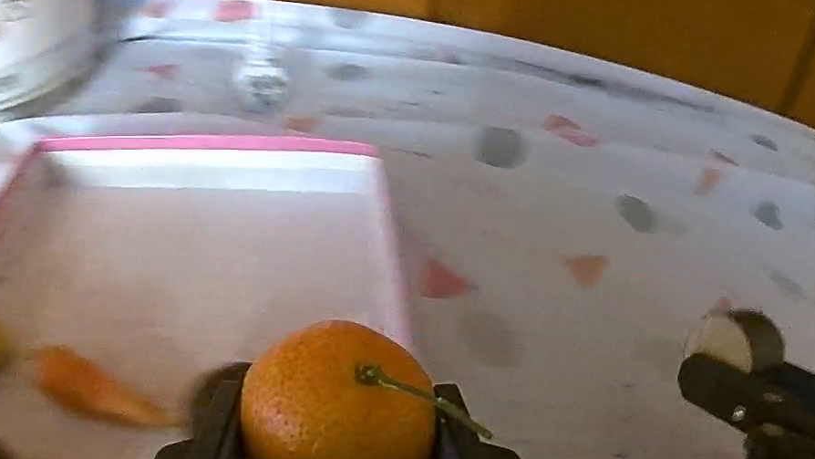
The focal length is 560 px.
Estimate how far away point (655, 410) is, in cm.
21.6
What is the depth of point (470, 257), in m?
0.274
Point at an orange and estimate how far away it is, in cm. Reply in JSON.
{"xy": [332, 443], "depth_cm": 9.3}
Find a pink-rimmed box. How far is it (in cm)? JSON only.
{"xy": [165, 257], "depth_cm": 25.2}
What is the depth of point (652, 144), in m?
0.382
